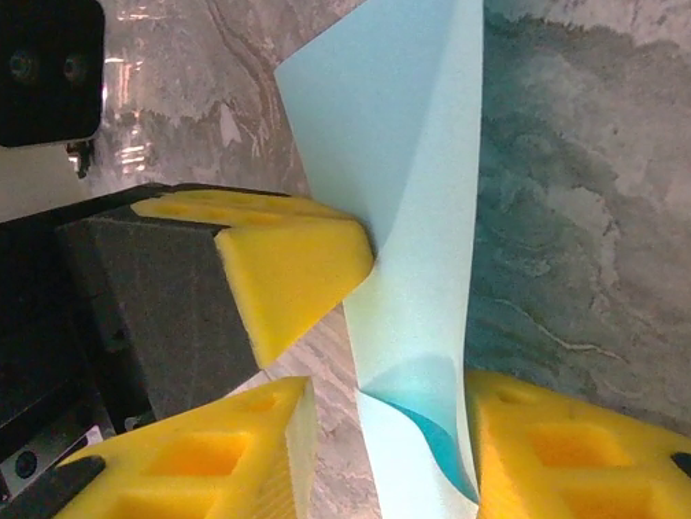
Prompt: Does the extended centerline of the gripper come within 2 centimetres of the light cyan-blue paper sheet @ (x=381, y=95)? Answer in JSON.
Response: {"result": false}

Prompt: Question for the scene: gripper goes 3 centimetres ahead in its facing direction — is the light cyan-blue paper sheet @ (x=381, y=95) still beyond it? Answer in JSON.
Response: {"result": true}

